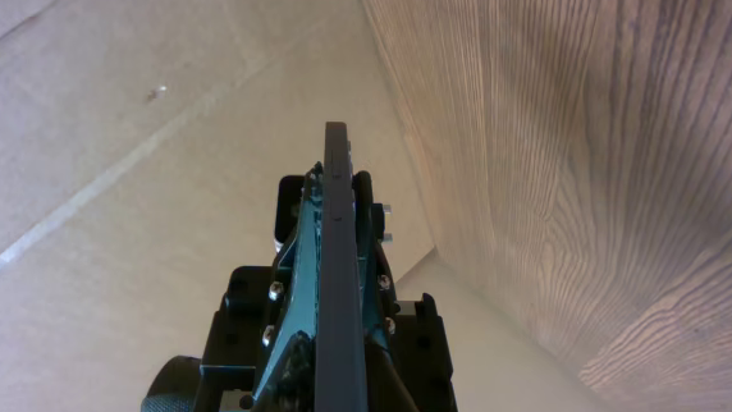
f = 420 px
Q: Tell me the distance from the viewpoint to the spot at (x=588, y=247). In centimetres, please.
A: It's roughly 44.9 cm from the lens.
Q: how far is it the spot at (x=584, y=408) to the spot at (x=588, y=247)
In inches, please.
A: Looks like 21.1 in.
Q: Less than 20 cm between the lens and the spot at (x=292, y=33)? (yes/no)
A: No
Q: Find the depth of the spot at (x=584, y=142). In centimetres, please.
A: That's 33.9 cm.
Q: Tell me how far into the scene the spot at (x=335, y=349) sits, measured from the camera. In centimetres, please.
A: Looks like 7.3 cm.
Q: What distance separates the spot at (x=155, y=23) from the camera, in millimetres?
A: I'd say 333 mm.
